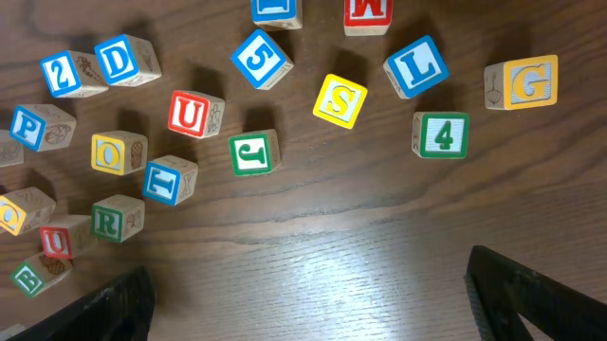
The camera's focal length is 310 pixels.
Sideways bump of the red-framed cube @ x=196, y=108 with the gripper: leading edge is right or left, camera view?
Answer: left
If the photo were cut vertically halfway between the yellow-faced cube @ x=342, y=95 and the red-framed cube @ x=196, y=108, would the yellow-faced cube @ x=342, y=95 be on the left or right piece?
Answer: right
